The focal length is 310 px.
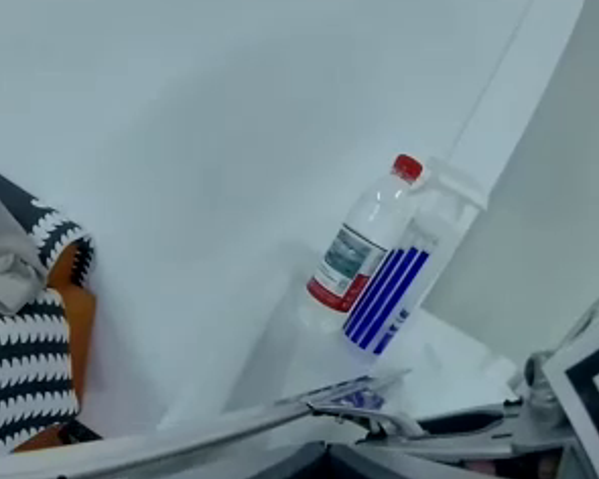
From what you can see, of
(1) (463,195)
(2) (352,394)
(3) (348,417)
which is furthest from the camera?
(1) (463,195)

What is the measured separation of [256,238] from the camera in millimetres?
532

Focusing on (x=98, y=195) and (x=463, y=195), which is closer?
(x=463, y=195)

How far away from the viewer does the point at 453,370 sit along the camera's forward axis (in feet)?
1.452

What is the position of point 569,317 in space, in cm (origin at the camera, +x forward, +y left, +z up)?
(63.1, -72.4, -18.5)

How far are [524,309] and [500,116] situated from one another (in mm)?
495

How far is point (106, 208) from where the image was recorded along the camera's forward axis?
22.45 inches

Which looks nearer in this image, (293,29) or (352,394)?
(352,394)

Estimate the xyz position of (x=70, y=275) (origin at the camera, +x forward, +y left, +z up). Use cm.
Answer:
(58.6, 49.9, -6.1)

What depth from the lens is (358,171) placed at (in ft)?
1.621

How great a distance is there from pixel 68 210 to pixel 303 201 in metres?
0.505

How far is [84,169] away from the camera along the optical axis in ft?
1.862

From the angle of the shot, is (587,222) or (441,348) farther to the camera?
(587,222)

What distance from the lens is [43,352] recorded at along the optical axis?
413 mm

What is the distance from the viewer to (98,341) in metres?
0.620

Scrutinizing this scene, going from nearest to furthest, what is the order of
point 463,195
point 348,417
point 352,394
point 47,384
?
1. point 348,417
2. point 352,394
3. point 463,195
4. point 47,384

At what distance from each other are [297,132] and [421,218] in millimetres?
275

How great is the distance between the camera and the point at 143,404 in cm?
62.7

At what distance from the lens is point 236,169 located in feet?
1.718

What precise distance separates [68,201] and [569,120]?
1.151m

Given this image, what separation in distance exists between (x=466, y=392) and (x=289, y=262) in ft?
1.203

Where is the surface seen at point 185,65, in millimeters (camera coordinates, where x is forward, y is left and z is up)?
(514, 202, 313)

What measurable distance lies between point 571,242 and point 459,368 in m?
0.493
